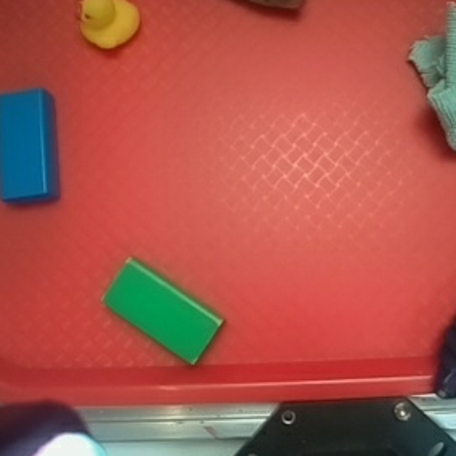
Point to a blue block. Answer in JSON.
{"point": [28, 146]}

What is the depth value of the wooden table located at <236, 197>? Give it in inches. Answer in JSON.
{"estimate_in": null}

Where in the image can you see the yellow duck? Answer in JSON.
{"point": [108, 18]}

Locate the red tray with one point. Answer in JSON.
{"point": [297, 355]}

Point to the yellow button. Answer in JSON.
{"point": null}

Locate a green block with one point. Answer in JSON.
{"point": [164, 309]}

